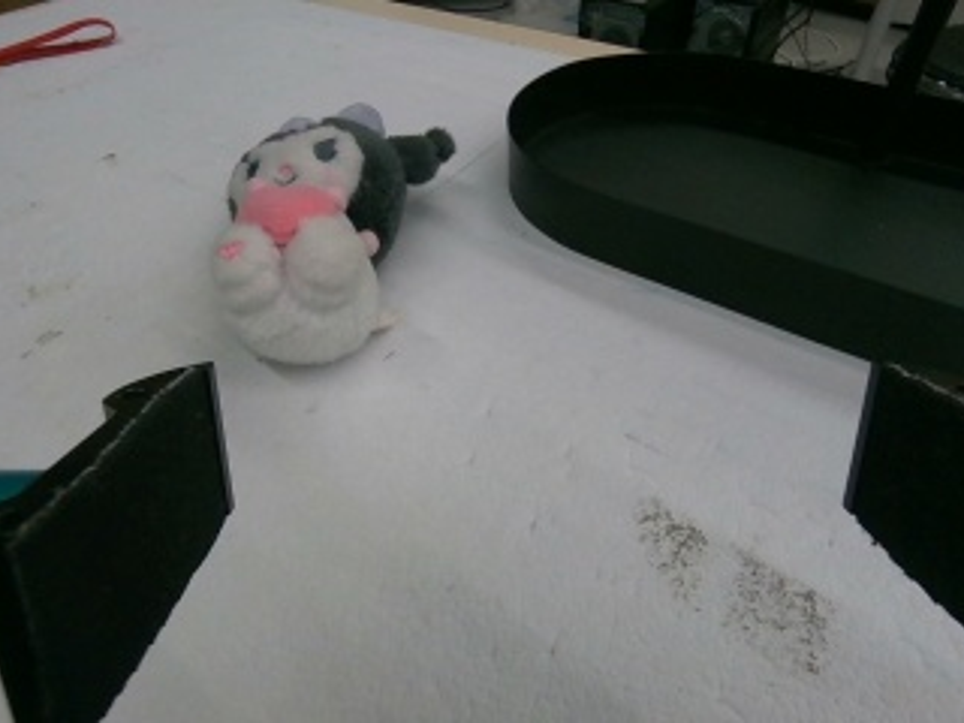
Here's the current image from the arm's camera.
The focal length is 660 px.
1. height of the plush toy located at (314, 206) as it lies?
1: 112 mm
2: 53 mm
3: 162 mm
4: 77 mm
2
